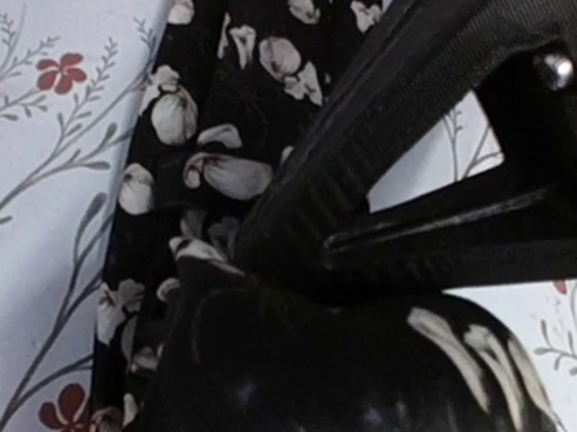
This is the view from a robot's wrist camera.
1. Pixel (465, 2): more than 140 mm from the lens or not? Yes or no?
No
2. Pixel (346, 202) — depth?
91 mm
3. How much distance lies between pixel (225, 10) and pixel (465, 2), point to point?
102 mm
4. What's the range from the camera to pixel (253, 108)?
143 mm
